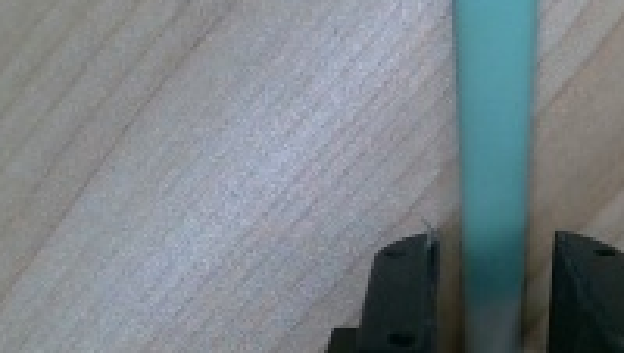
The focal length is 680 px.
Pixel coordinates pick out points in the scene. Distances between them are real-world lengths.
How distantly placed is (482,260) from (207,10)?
0.200ft

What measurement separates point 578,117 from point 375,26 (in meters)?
0.036

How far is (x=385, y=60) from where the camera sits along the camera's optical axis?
0.370 feet

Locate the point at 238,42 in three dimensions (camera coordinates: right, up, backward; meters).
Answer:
(-0.011, 0.022, -0.117)

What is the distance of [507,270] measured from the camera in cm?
9.1

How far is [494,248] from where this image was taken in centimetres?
9.5

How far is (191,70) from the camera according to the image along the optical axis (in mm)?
118

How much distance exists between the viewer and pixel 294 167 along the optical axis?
115 millimetres

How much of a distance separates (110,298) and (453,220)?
0.060 metres

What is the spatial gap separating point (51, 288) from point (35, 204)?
1.4cm

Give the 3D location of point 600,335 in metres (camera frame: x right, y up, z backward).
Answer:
(0.032, -0.017, -0.069)

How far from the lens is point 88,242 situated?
122 mm

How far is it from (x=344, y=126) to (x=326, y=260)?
0.022 meters

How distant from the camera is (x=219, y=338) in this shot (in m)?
0.117

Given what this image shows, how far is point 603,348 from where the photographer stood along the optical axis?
0.223 feet

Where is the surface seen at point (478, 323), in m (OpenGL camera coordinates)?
(0.023, -0.020, -0.091)

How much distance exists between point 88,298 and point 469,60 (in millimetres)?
75

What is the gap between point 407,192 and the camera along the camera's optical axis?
112 millimetres
